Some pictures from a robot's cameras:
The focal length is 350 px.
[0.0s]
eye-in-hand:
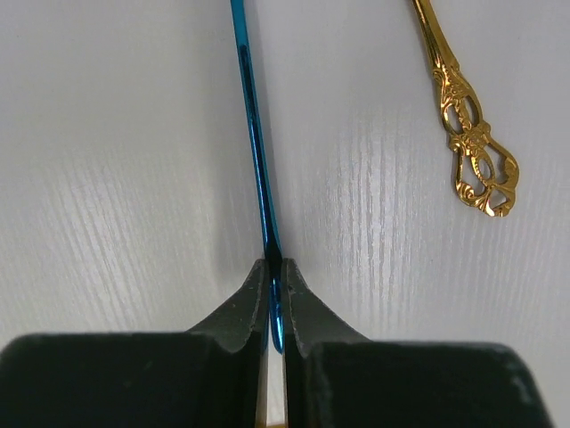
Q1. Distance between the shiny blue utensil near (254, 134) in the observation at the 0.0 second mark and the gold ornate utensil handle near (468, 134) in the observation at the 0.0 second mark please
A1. 8.3 cm

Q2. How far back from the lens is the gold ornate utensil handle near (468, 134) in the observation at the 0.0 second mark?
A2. 13.5 cm

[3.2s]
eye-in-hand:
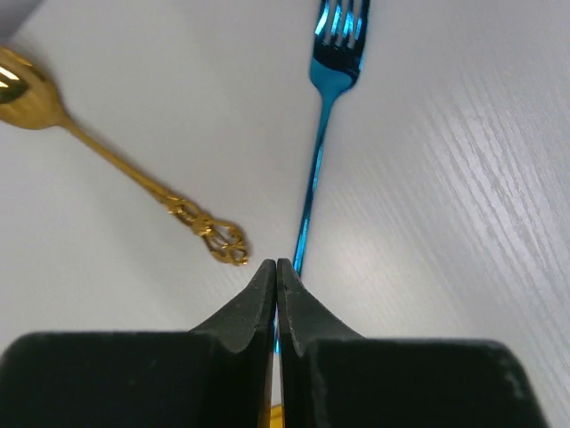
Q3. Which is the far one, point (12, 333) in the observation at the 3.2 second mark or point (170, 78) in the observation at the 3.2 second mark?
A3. point (12, 333) in the observation at the 3.2 second mark

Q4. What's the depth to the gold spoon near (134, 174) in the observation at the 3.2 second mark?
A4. 20.9 cm

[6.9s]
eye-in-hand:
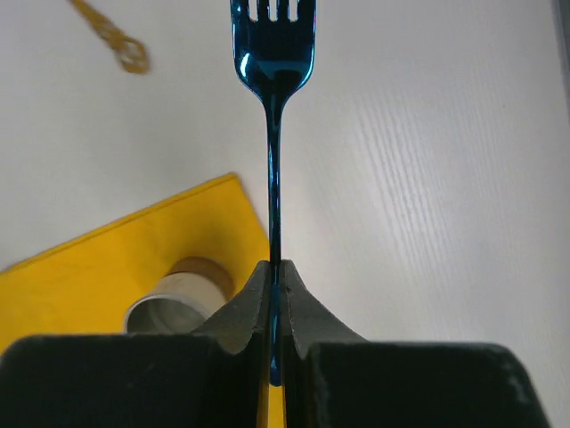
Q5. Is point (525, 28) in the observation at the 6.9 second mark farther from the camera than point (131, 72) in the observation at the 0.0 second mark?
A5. yes

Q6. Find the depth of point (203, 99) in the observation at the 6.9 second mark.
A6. 28.0 cm

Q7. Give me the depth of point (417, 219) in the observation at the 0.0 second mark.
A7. 14.7 cm

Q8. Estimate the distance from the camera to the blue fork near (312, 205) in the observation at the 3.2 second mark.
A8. 19.1 cm

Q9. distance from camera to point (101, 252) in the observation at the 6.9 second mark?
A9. 33.2 cm

